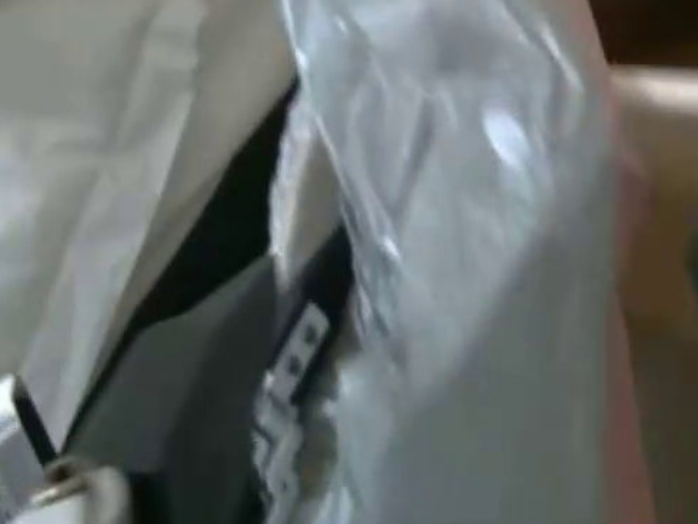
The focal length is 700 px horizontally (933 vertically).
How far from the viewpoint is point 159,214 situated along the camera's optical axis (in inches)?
18.39

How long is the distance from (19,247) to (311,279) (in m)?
0.243

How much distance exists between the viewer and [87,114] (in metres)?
0.438

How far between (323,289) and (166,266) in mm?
254

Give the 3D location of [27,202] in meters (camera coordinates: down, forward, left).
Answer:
(-0.027, 0.423, 0.182)

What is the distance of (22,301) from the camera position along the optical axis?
42.6 centimetres

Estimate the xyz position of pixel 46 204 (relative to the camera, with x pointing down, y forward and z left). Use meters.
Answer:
(-0.026, 0.428, 0.174)

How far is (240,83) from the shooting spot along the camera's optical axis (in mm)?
514

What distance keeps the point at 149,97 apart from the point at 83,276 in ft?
0.299

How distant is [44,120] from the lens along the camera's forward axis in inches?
16.86

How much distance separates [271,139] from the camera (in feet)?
1.768

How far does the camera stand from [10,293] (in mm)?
422

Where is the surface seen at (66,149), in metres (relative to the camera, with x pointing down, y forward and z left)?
(-0.051, 0.433, 0.166)

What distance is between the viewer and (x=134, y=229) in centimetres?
45.2

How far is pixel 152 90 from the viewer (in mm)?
453
